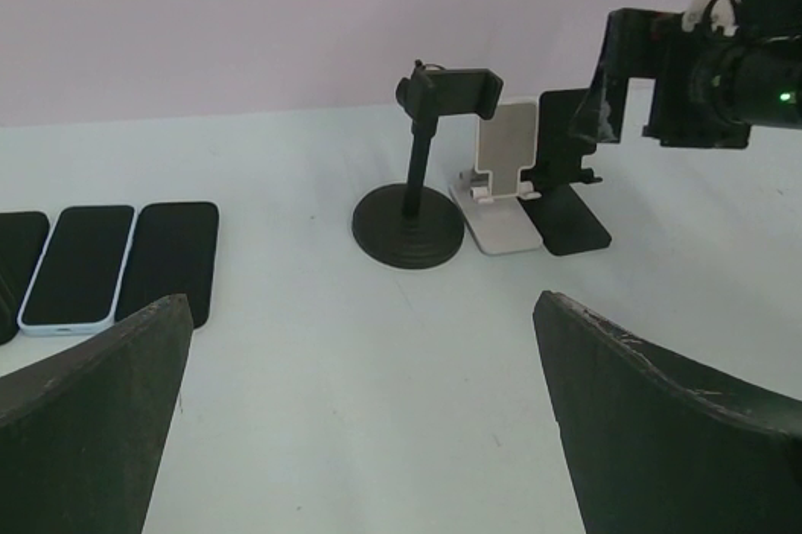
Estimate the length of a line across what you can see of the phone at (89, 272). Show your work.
Physical size ≈ 7.4 cm
Endpoints: (40, 260), (119, 280)
Size in pixels = √((119 − 40)² + (280 − 260)²) = 81 px
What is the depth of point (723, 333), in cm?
52.9
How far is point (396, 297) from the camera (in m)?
0.534
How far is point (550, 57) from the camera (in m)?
0.772
